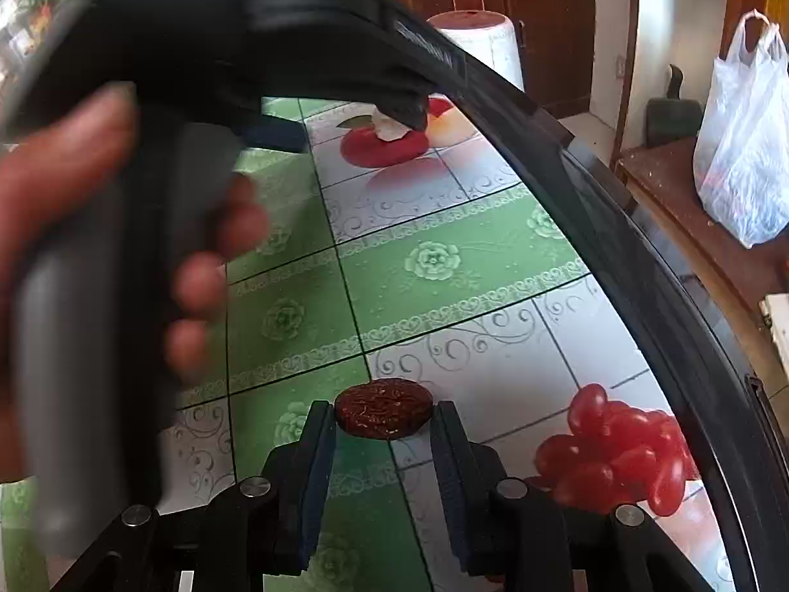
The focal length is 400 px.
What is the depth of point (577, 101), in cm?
128.7
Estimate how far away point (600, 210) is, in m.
0.15
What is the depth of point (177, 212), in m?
0.08
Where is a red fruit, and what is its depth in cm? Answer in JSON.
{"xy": [587, 407], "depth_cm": 11.6}
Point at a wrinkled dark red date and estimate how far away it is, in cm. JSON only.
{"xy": [393, 407], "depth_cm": 12.0}
